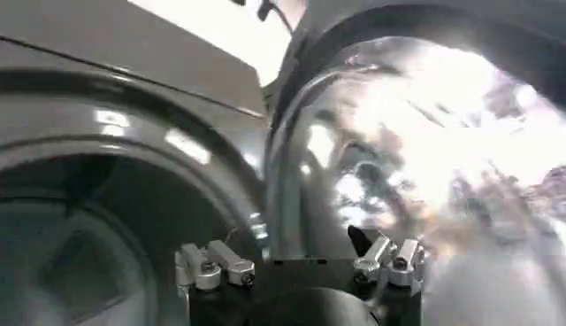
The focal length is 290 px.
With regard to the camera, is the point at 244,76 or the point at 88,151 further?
the point at 244,76

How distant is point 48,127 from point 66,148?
0.090 ft

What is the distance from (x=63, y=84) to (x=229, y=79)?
0.961ft

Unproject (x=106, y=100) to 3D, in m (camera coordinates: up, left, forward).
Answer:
(0.084, 0.225, 0.368)

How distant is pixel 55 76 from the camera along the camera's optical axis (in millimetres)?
329

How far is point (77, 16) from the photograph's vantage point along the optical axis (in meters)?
0.383

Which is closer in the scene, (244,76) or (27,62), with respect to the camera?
(27,62)

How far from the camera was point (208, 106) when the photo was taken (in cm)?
50.4

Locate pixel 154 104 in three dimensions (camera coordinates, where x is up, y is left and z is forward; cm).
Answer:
(8.9, 18.4, 41.3)

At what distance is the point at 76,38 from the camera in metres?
0.373

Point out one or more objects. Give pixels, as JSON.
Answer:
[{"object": "chrome ring", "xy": [292, 178]}]

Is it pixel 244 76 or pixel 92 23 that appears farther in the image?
pixel 244 76

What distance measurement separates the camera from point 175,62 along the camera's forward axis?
1.589 feet

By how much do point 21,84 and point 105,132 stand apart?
0.289ft

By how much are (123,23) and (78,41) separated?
8.1 centimetres

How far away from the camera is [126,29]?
43.2cm

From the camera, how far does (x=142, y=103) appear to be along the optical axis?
401 millimetres

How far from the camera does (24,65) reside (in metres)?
0.322
